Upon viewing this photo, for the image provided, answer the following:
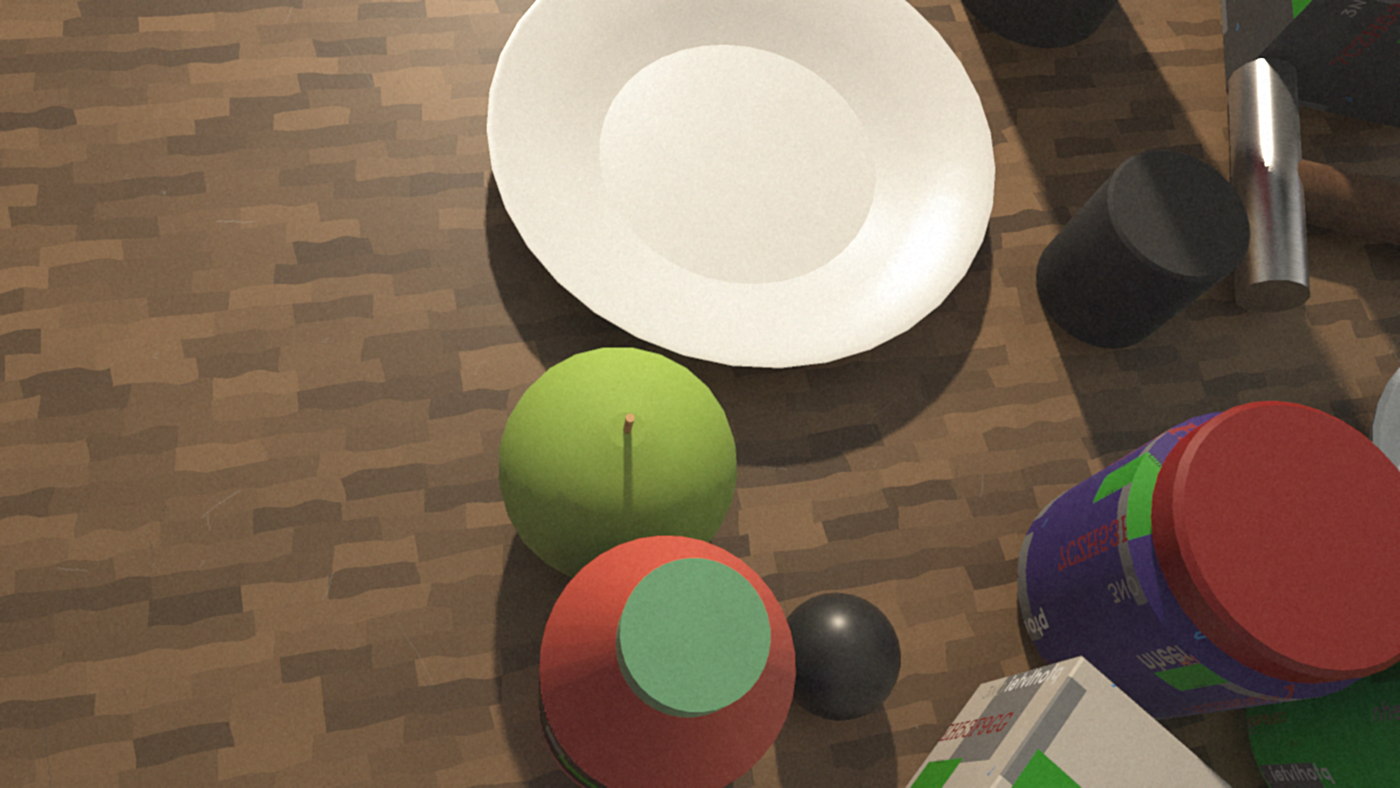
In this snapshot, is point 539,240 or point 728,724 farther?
point 539,240

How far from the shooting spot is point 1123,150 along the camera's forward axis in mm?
454

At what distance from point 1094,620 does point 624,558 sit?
160 millimetres

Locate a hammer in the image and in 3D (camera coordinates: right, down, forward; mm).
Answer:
[1291, 190], at (240, -82, 425)

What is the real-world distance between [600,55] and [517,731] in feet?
0.85

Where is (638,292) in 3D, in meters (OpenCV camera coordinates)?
(-0.022, -0.037, 0.379)

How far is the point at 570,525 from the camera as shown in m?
0.30

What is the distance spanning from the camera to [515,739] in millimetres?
331

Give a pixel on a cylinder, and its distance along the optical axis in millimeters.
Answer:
(1142, 249), 362 millimeters

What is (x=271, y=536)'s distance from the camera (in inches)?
13.50

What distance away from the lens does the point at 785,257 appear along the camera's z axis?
0.41 meters

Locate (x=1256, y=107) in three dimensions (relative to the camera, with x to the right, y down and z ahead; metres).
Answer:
(0.236, -0.121, 0.444)

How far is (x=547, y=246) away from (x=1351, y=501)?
262mm

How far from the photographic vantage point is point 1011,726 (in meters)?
0.30

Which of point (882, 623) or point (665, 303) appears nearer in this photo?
point (882, 623)

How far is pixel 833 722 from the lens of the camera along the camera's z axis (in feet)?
1.14

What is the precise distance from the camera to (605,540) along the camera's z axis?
0.30 metres

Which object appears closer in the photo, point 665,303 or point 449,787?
point 449,787

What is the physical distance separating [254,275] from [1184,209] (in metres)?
0.33
